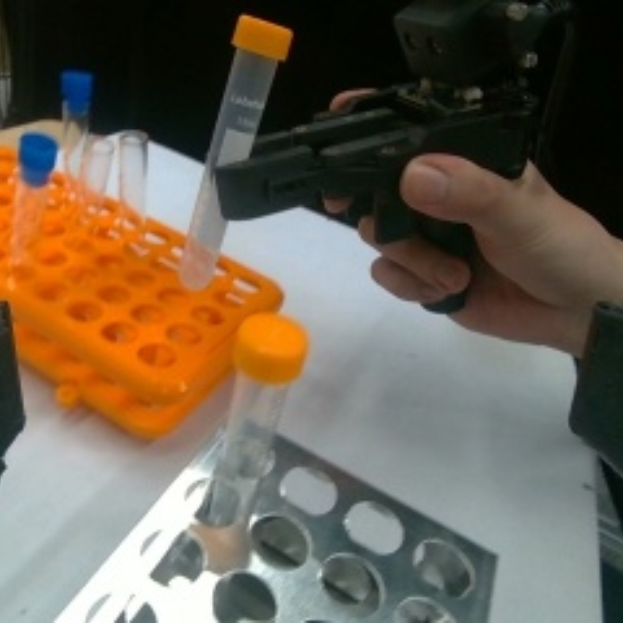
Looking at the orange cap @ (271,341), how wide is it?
Roughly 21 millimetres.

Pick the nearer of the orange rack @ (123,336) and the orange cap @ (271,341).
Closer: the orange cap

